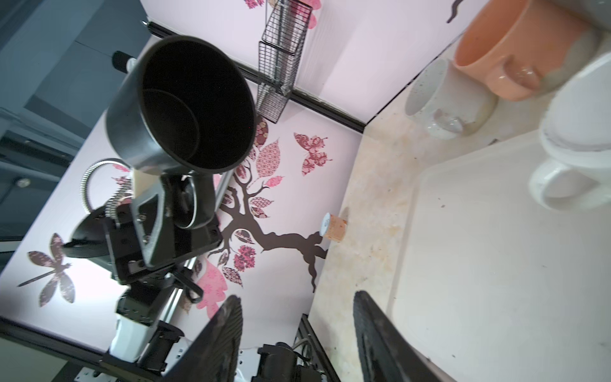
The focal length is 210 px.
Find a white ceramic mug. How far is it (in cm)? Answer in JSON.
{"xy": [450, 104], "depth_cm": 30.0}
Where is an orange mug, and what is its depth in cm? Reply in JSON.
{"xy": [525, 45], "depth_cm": 21.1}
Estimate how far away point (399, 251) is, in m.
0.39
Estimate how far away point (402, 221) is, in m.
0.42
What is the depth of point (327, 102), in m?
0.91
